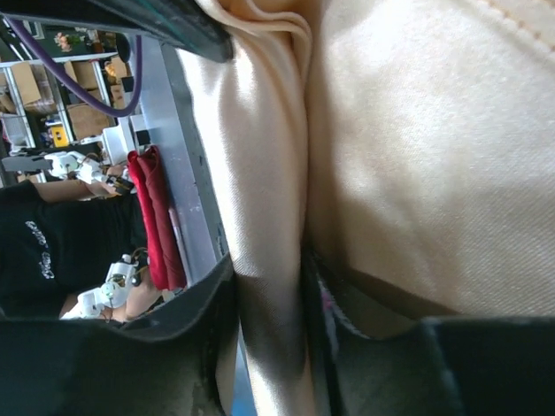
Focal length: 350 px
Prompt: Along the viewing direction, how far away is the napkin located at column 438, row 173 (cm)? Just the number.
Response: 7.8

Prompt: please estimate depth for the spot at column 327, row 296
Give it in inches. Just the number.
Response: 3.6

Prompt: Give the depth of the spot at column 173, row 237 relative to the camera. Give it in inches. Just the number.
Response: 24.8

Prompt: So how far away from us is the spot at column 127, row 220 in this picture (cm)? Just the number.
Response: 104.7

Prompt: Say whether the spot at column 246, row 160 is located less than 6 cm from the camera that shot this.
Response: no

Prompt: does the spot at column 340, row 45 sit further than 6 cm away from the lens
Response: yes

